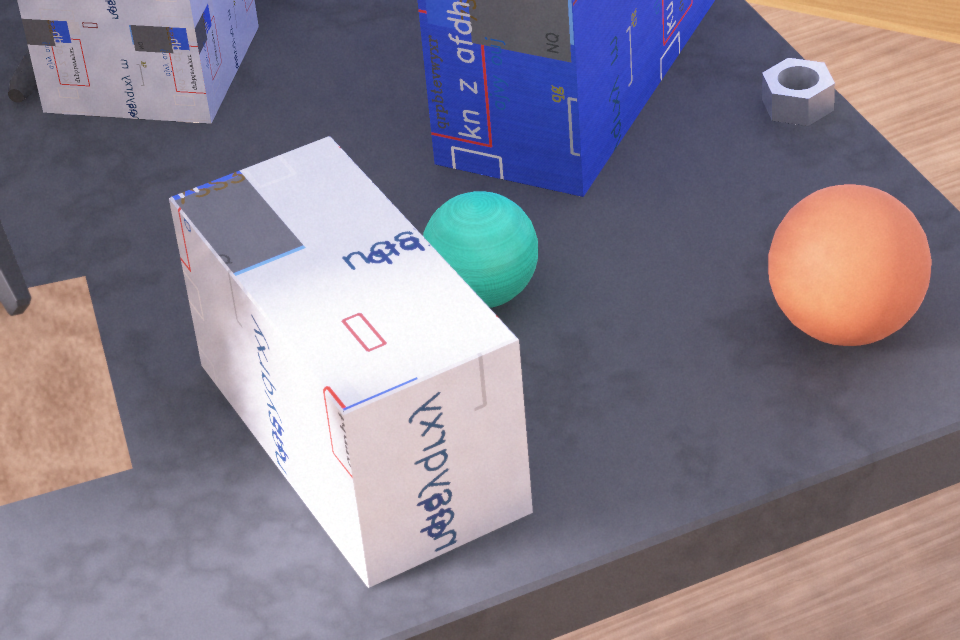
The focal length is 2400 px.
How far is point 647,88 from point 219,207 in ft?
0.752

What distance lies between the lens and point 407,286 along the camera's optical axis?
2.541ft

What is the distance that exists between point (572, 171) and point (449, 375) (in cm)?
19.9

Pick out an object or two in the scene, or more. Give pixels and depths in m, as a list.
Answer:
- ball (486, 244): 0.856 m
- nut (798, 91): 0.951 m

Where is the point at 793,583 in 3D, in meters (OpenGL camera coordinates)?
(0.260, -0.218, -1.991)

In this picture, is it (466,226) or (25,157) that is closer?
(466,226)

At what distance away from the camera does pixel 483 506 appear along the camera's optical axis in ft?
2.583

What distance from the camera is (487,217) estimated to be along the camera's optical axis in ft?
2.818

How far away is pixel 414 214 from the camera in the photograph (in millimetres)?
931

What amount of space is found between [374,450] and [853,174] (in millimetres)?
273

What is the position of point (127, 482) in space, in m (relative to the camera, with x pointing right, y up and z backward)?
(-0.122, -0.056, -0.828)

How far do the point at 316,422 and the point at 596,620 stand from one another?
4.71 inches

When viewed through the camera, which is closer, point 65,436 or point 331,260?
point 65,436

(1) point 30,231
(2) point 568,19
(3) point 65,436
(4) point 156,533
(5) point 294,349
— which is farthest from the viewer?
(1) point 30,231

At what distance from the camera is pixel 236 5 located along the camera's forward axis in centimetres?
100.6

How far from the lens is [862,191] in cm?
83.1

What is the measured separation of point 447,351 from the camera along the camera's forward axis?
74.9cm

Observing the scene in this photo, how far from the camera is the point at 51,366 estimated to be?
25.42 inches
